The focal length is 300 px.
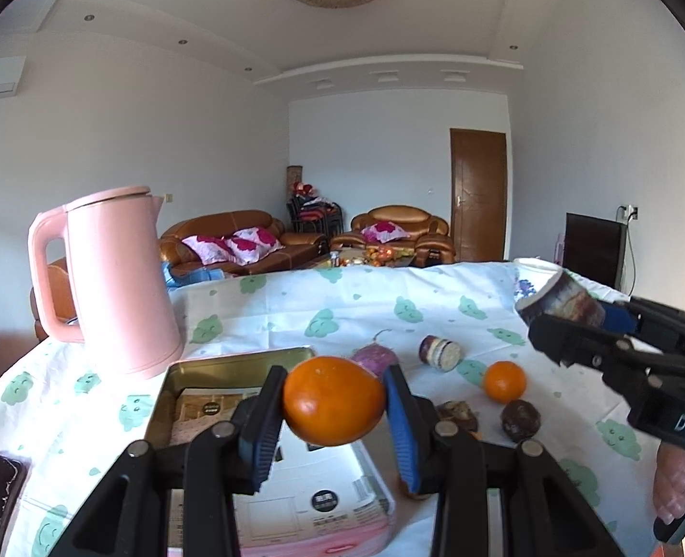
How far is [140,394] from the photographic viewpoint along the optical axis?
0.255m

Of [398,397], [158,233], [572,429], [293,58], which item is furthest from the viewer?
[293,58]

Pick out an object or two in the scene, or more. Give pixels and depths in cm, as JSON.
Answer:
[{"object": "gold tin tray", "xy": [189, 378], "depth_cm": 25.9}, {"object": "pink kettle", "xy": [113, 282], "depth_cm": 25.6}]

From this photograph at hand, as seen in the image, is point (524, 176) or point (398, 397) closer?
point (398, 397)

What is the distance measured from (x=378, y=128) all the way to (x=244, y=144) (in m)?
2.024

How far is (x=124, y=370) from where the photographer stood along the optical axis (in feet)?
0.885

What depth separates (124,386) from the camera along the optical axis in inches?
10.39

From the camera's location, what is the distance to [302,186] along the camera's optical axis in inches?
172.22

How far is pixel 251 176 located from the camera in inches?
148.20

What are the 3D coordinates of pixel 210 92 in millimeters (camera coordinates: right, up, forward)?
(-1567, 2303, 2782)

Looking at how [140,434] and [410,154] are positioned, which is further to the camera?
[410,154]

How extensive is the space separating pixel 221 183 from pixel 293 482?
142.66 inches

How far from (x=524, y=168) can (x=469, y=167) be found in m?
0.920

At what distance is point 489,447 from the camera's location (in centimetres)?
6.8

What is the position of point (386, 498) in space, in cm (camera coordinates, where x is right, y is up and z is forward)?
(2.4, -11.5, 12.2)

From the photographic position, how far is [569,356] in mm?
99

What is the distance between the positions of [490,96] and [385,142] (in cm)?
192.1

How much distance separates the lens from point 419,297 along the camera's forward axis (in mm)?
499
